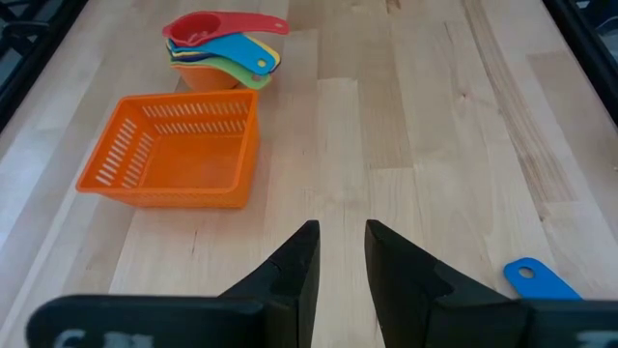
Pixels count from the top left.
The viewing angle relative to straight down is 32°.
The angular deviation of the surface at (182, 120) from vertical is 10°.
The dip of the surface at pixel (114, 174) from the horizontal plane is 81°.
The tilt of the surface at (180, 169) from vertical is 90°.
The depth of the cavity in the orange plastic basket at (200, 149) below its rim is 55 mm.
